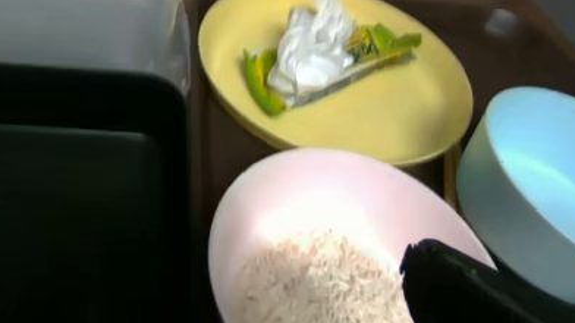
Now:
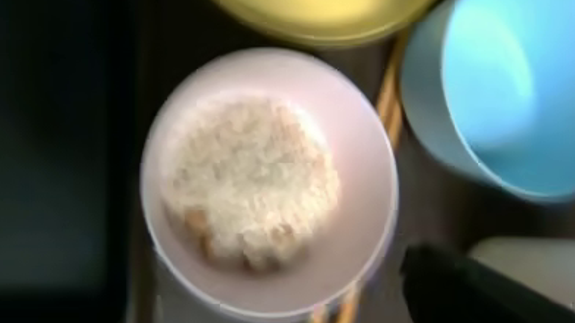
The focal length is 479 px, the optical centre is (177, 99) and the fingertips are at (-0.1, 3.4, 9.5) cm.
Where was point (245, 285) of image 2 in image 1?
out of view
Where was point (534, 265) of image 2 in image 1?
out of view
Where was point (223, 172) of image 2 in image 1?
[297, 290]
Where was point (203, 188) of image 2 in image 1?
[275, 313]
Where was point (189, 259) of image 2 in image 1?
out of view
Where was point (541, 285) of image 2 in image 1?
out of view
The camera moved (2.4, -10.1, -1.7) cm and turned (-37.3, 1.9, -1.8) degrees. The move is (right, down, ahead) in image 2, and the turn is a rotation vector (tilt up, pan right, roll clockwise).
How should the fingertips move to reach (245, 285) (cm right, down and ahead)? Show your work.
Same point in image 1: out of view, so can't triangulate
Depth by eye: about 24.2 cm
Right of the camera = (x - centre x) * depth / focal length = (245 - 177) * 24.2 / 479 = 3.4 cm
Down from the camera = (y - centre y) * depth / focal length = (285 - 99) * 24.2 / 479 = 9.4 cm
From the fingertips = (right, down, depth) - fingertips = (3.4, 9.4, 24.2) - (-0.1, 3.4, 9.5) = (3.5, 6.0, 14.7) cm
If I closed now, would that point be between the fingertips? no
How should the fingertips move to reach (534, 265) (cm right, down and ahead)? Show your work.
Same point in image 1: out of view, so can't triangulate
Depth by eye: about 23.2 cm
Right of the camera: about 17.6 cm
Down from the camera: about 8.1 cm
From the fingertips = (right, down, depth) - fingertips = (17.6, 8.1, 23.2) - (-0.1, 3.4, 9.5) = (17.7, 4.7, 13.7) cm
If I closed now, would that point be between the fingertips? no
